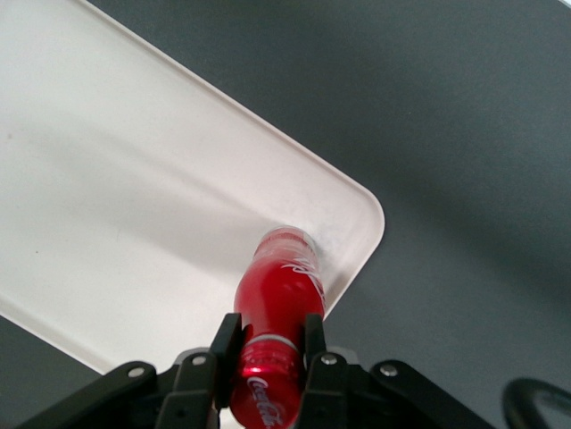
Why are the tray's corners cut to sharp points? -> They aren't sharp points, as the tray's visible corner is rounded.
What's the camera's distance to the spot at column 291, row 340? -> It's about 13.5 cm away.
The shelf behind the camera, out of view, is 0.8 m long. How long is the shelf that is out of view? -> The shelf is 0.8 m long.
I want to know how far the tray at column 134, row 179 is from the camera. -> Looks like 29.2 cm.
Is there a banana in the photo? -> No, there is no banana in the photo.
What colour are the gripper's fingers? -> The gripper's fingers are black.
